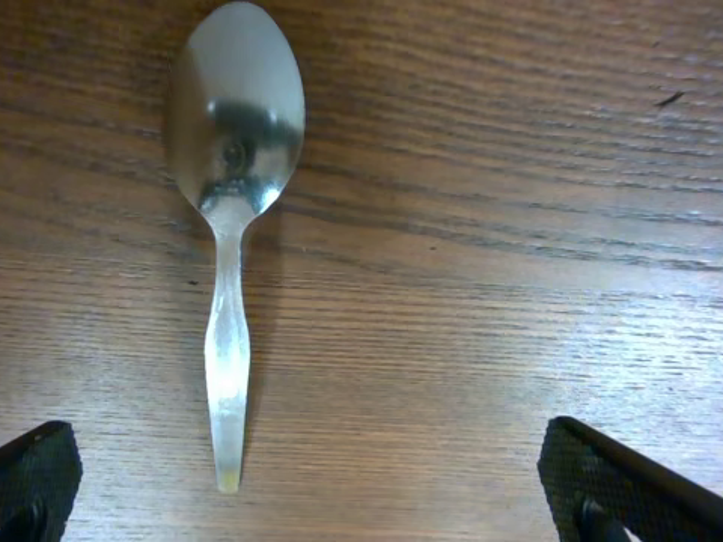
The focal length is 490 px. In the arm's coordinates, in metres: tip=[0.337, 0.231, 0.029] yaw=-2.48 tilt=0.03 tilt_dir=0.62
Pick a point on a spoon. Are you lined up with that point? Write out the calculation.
Spoon: at (237, 107)
Spot straight below the gripper: (314, 335)
Gap right in the picture: about -0.015 m
Gap up in the picture: about 0.059 m
Picture right, in the arm's axes = (cos(yaw), sin(yaw)) = (cos(-2.48), sin(-2.48)) = (-0.789, -0.614)
Picture up, in the arm's axes = (-sin(yaw), cos(yaw)) = (0.614, -0.789)
Move = gap right * picture right + gap up * picture up = -0.015 * (-0.789, -0.614) + 0.059 * (0.614, -0.789) = (0.048, -0.037) m
New position = tip + move = (0.337, 0.231) + (0.048, -0.037) = (0.385, 0.194) m
Distance to move = sqrt(0.048^2 + (-0.037)^2) = 0.061 m
Lined up (within 0.02 m)? 0.061 >= 0.02, so no
